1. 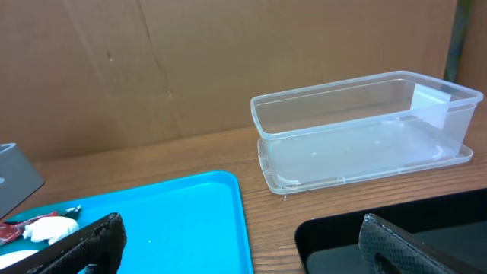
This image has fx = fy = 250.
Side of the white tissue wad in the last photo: left.
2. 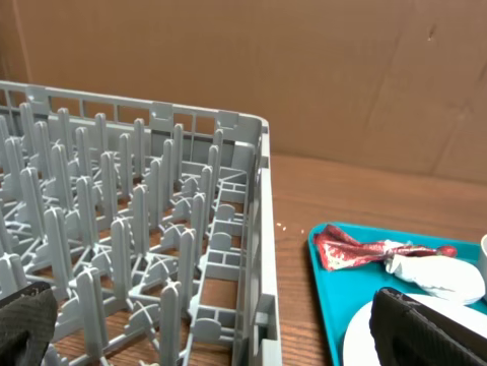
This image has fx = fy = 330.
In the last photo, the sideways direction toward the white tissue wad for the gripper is right.
